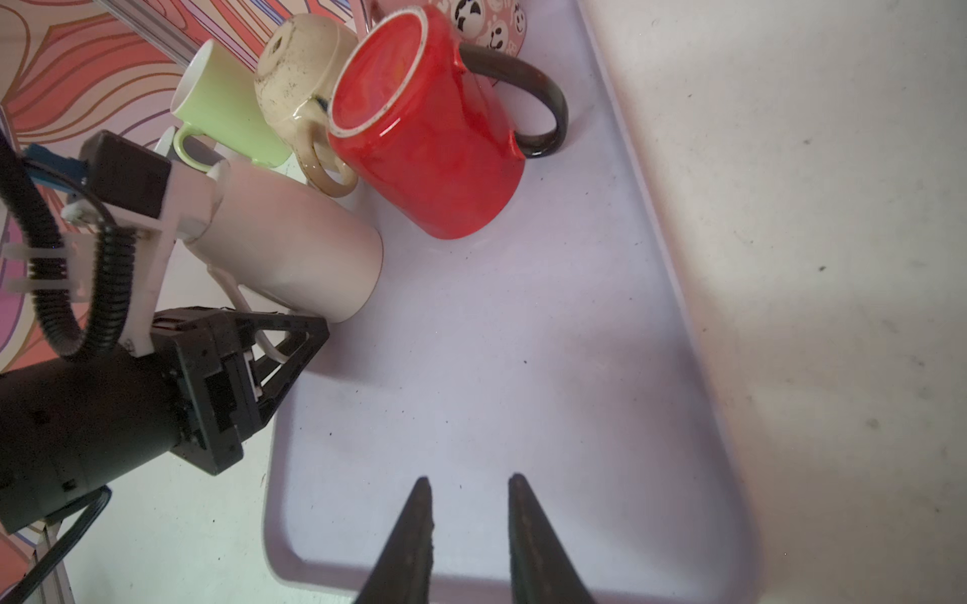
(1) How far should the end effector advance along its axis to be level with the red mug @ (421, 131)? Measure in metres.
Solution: 0.109 m.
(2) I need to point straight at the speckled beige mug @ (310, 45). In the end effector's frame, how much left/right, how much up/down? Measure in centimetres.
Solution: 10.5 cm to the left; 13.1 cm up.
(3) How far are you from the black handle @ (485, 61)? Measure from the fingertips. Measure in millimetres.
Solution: 161 mm.
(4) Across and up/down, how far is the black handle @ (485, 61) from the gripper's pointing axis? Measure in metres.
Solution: 0.012 m to the right; 0.109 m up.
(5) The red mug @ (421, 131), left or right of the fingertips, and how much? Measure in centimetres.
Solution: 1.7 cm to the left.
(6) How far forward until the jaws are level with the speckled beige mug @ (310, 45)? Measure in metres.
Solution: 0.230 m.
